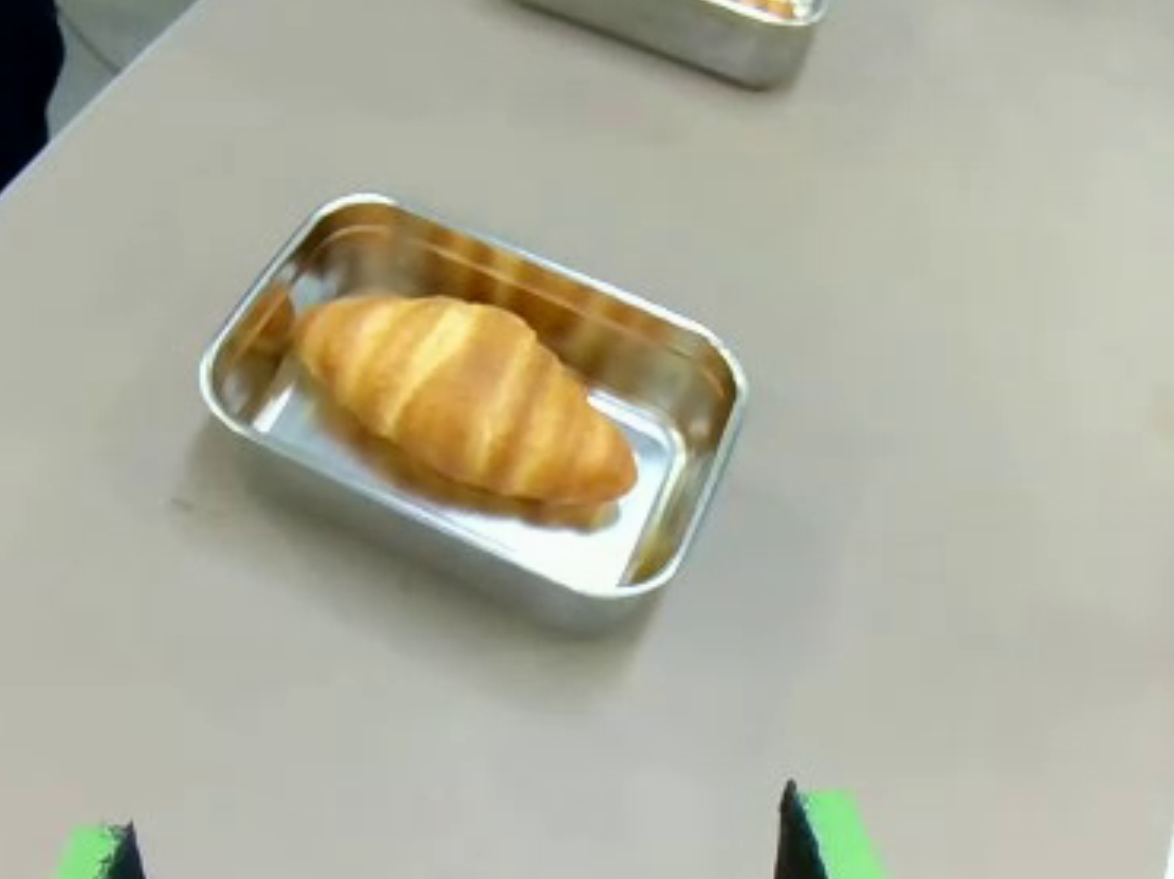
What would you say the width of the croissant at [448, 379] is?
6.9 centimetres.
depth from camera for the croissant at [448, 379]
42.9 centimetres.
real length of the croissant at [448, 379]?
14.3 centimetres.
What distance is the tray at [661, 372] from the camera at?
45.2 centimetres.
